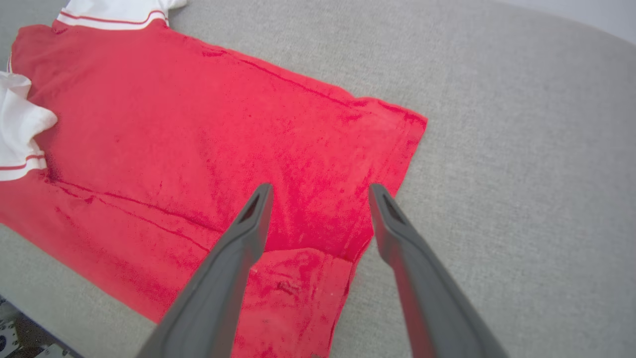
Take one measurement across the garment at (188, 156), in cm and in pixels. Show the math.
Physical size: about 24.3 cm
Edge pixels: (124, 302), (235, 52)
Apparent size = sqrt((235 - 124)^2 + (302 - 52)^2) = 274 px
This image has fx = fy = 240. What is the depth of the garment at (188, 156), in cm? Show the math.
Depth = focal length * physical size / apparent size = 240 * 24.3 / 274 = 21.3 cm
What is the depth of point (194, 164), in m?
0.21
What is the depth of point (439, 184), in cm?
19.2
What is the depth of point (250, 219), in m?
0.09
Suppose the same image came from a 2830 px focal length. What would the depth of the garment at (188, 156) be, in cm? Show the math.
Depth = focal length * physical size / apparent size = 2830 * 24.3 / 274 = 251.0 cm
